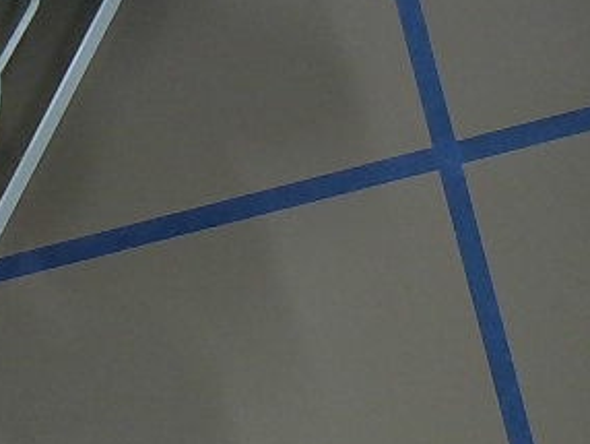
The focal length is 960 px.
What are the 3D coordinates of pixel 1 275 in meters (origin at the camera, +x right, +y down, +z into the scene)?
(-0.127, 0.024, 0.421)

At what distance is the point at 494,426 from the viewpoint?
395 millimetres

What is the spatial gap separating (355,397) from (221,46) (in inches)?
6.37

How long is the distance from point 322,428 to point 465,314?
7.7cm

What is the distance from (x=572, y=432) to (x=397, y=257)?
10.4 cm

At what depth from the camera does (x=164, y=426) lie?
40.7cm

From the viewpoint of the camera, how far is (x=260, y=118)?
420mm

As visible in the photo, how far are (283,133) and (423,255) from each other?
0.08m

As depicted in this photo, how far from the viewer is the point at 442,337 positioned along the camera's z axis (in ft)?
1.32

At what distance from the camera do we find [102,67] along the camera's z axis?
42.9 cm

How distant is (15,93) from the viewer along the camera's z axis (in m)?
0.43

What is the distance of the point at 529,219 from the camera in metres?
0.41

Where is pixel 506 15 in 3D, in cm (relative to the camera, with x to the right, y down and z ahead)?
(9.0, -8.8, 41.6)

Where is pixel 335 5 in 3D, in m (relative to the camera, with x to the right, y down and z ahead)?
(0.018, -0.093, 0.423)

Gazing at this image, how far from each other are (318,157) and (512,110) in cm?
8.5

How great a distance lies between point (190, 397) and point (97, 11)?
6.76 inches

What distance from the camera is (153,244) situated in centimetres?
41.7

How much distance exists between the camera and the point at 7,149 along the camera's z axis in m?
0.43
